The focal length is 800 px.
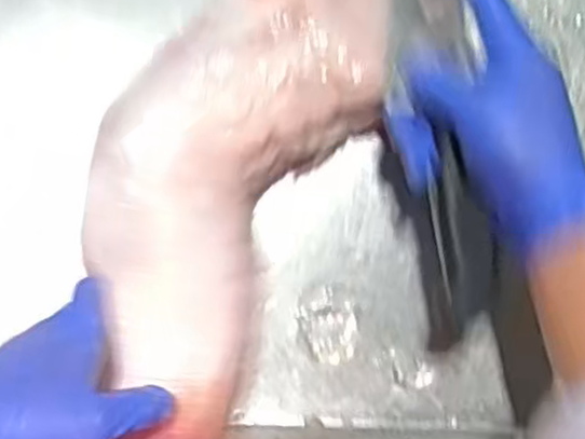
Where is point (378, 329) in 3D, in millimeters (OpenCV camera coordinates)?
(56, 74, 540)

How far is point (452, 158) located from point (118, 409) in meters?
0.219

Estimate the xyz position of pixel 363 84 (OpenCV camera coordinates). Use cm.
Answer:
(4.1, -7.9, 49.8)

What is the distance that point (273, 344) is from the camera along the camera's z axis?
0.533 metres

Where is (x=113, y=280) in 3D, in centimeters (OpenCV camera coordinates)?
(-10.8, 3.7, 47.4)

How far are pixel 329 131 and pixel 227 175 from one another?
0.082 meters

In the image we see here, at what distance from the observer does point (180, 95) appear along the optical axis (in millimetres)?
486

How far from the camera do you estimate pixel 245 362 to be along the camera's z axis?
52.8cm

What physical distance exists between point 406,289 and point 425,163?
12.0 centimetres

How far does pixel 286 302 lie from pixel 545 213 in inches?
7.38

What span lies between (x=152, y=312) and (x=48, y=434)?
121mm

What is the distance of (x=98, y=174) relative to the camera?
19.35 inches

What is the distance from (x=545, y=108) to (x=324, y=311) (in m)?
0.189

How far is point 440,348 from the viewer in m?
0.541

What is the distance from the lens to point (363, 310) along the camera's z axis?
541 millimetres

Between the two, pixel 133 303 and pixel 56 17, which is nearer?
pixel 133 303

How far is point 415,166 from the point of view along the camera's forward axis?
45.6 centimetres

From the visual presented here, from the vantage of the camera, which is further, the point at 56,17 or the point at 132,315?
the point at 56,17

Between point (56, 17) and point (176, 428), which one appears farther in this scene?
point (56, 17)

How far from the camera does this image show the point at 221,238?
19.14 inches

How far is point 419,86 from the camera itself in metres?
0.454
